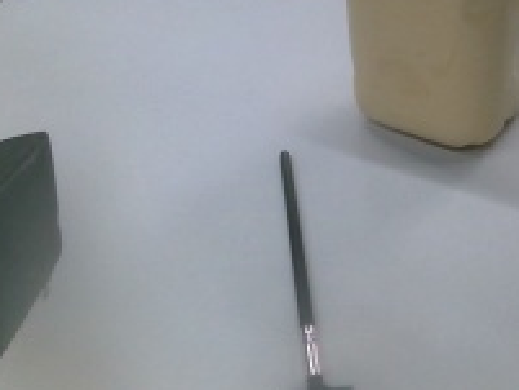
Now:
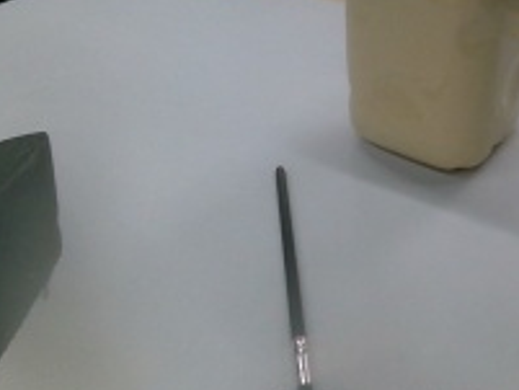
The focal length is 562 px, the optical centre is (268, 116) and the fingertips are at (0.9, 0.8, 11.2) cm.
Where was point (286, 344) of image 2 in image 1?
[293, 334]
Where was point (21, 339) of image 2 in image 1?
[22, 338]
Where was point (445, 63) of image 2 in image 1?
[451, 35]
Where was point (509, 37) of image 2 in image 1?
[518, 7]
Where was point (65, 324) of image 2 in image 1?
[66, 322]
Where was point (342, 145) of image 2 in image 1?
[347, 127]
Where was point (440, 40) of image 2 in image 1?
[444, 11]
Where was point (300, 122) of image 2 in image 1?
[305, 105]
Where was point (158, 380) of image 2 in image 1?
[162, 376]
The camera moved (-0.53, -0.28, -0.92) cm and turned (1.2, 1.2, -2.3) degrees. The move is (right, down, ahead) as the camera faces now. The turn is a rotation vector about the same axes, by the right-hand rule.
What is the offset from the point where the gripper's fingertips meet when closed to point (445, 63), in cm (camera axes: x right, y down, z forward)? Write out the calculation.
Same point in image 1: (451, 35)
Lens distortion: small
With the camera's turn undone = (451, 35) rotated by (-1.2, -1.2, 2.3) degrees = (440, 55)
Disparity in y = 55 - 63 = -8 px, too small to triangulate
Depth ≈ 26.2 cm
Right of the camera = (x - centre x) * depth / focal length = (445 - 268) * 26.2 / 562 = 8.3 cm
Down from the camera = (y - centre y) * depth / focal length = (63 - 116) * 26.2 / 562 = -2.5 cm
Offset = (right, down, depth) - fingertips = (8.3, -2.5, 26.2) - (0.9, 0.8, 11.2) = (7.4, -3.3, 15.0) cm
Would closing now pinch that exact spot? no
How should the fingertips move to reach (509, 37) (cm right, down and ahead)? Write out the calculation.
Same point in image 1: (518, 7)
Lens distortion: small
With the camera's turn undone = (518, 7) rotated by (-1.2, -1.2, 2.3) degrees = (507, 30)
Disparity in y = 30 - 37 = -7 px, too small to triangulate
Depth ≈ 26.2 cm
Right of the camera = (x - centre x) * depth / focal length = (509 - 268) * 26.2 / 562 = 11.2 cm
Down from the camera = (y - centre y) * depth / focal length = (37 - 116) * 26.2 / 562 = -3.7 cm
Offset = (right, down, depth) - fingertips = (11.2, -3.7, 26.2) - (0.9, 0.8, 11.2) = (10.3, -4.5, 15.0) cm
Would closing now pinch that exact spot? no
